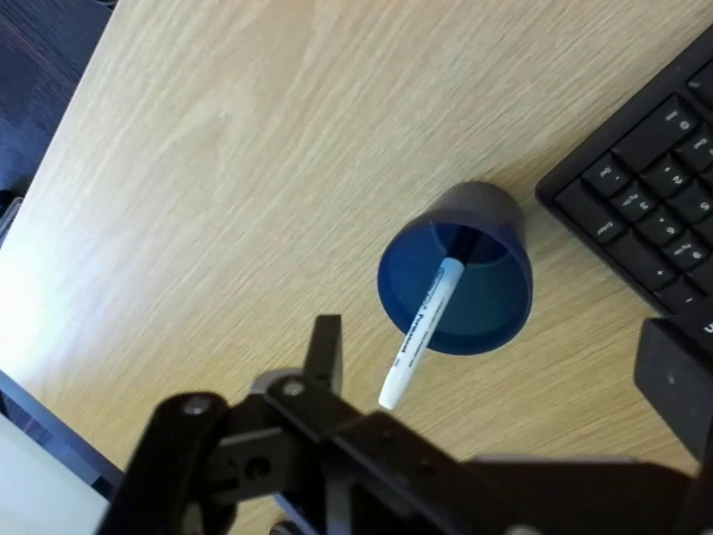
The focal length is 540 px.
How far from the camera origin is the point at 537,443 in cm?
38.7

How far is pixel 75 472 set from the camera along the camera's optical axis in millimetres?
750

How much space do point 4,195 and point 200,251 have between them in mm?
1316

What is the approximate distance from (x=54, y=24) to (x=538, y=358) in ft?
4.153

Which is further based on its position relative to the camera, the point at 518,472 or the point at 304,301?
the point at 304,301

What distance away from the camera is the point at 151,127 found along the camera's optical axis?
0.366 meters

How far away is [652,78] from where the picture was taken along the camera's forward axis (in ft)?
0.805

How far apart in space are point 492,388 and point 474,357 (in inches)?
1.13

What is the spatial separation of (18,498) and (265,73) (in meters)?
0.676

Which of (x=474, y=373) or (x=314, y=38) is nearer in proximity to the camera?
(x=314, y=38)

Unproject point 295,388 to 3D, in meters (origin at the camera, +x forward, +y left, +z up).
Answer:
(0.115, 0.013, -0.025)

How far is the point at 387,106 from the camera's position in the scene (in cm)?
30.6

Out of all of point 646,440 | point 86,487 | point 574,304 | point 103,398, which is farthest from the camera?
point 86,487

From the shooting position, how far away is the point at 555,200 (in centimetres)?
28.6

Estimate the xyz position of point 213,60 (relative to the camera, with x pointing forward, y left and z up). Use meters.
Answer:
(0.328, 0.084, 0.122)

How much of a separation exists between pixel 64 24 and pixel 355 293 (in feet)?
3.744

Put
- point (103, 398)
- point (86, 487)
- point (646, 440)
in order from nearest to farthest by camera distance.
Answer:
point (646, 440), point (103, 398), point (86, 487)

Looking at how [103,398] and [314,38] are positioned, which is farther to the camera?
[103,398]

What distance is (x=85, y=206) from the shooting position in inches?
16.57

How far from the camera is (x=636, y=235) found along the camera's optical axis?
0.277m

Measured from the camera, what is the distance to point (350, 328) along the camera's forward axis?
39.2 cm

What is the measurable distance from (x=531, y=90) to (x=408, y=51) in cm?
6.8

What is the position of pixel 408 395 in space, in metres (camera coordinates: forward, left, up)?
(0.405, -0.039, -0.096)
